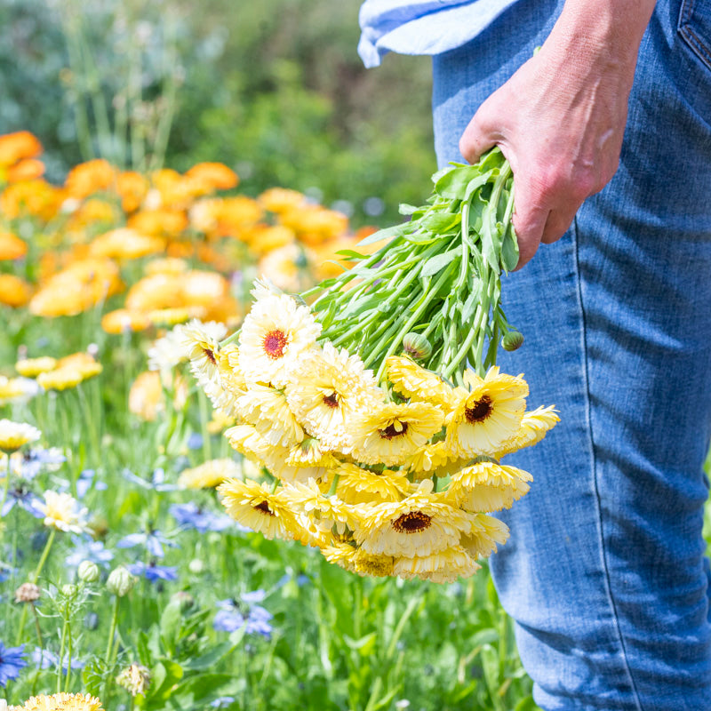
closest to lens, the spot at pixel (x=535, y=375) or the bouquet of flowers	The bouquet of flowers.
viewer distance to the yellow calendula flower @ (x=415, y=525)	58.6 centimeters.
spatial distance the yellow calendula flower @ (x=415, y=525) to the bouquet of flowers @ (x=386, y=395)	6.1 centimeters.
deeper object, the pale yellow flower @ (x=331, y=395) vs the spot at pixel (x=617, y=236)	The spot at pixel (x=617, y=236).
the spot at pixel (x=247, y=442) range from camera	60.4 centimeters.
